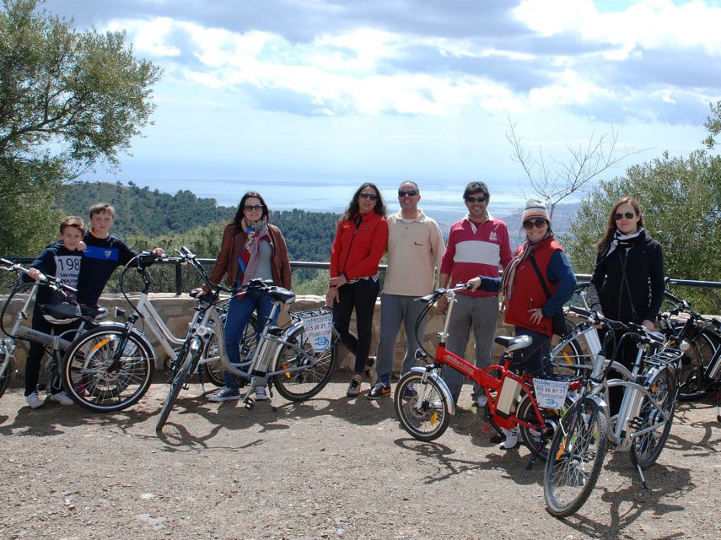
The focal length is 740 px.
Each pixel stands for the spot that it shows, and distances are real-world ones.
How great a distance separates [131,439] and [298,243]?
2427 cm

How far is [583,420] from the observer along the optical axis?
398cm

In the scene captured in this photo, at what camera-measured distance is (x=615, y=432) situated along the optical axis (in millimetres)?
4434

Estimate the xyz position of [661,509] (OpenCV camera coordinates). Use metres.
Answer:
(1.65, 1.31, 4.07)

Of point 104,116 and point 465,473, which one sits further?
point 104,116

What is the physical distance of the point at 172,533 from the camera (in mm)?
3652

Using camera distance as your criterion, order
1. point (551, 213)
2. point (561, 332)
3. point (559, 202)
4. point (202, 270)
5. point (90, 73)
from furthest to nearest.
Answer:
point (90, 73)
point (559, 202)
point (551, 213)
point (202, 270)
point (561, 332)

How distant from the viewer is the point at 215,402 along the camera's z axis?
20.0 ft

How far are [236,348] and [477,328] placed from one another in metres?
1.98

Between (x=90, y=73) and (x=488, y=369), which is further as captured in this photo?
(x=90, y=73)

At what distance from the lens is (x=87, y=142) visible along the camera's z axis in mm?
19859

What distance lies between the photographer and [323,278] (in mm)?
25125

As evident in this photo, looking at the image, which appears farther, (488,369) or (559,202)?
(559,202)

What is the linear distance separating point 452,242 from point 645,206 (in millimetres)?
17059

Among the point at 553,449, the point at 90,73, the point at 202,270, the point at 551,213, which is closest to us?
the point at 553,449

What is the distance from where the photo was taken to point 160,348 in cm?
711

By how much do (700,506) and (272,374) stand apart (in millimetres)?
3248

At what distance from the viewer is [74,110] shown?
19.5 metres

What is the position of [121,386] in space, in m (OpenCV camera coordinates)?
(-1.84, 0.90, 5.75)

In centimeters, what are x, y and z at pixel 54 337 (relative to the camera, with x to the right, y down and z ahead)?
(-235, 52, 572)

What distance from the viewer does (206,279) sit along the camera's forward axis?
19.6 ft

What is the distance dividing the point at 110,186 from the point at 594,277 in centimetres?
4842

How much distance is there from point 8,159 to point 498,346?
16328mm
